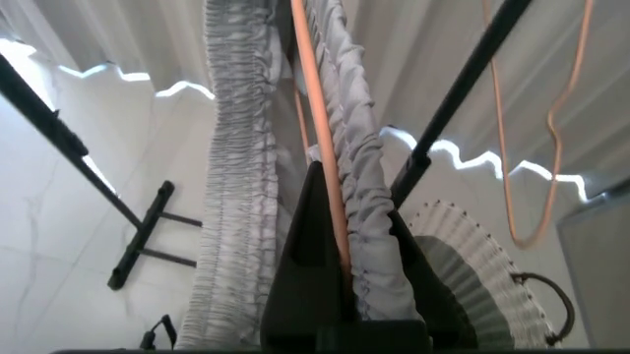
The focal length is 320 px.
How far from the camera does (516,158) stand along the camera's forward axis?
136.4cm

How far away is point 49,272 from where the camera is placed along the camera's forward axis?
3.361 ft

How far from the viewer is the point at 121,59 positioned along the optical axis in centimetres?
141.4

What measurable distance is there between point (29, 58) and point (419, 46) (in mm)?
1740

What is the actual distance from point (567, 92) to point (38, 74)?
2.13 m

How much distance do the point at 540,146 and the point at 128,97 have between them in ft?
5.86

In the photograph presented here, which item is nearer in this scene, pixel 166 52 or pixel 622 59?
pixel 622 59

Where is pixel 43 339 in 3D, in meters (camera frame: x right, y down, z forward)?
(-0.802, 0.494, 0.934)

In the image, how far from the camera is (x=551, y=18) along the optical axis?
88.2 centimetres

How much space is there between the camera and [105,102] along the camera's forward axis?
1.39m

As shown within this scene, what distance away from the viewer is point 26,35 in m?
1.37

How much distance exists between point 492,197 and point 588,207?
0.34 metres

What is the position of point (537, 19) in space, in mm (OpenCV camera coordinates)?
(647, -447, 895)

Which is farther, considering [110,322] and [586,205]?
[586,205]

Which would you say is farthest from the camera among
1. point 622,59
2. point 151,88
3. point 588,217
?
point 151,88

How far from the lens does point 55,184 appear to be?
1.18 meters

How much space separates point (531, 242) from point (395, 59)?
35.20 inches

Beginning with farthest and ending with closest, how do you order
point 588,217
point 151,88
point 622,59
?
point 151,88 > point 588,217 > point 622,59

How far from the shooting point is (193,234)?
1.12m

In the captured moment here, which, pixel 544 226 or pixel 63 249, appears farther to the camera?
pixel 544 226

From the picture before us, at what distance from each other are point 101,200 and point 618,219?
1.84 m

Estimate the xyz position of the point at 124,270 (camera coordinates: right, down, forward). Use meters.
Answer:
(-0.612, 0.313, 1.026)

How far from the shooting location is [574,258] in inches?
47.24
